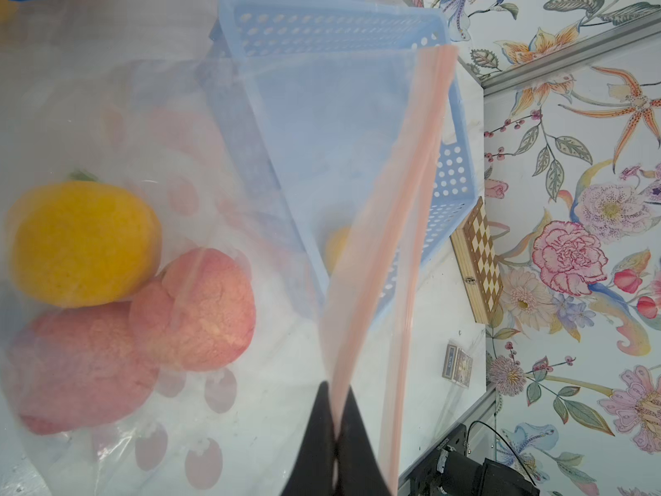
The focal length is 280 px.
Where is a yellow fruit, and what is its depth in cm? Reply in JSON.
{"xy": [83, 230], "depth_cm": 13.7}
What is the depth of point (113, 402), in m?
0.168
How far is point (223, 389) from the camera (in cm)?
23.5
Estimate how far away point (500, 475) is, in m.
0.418
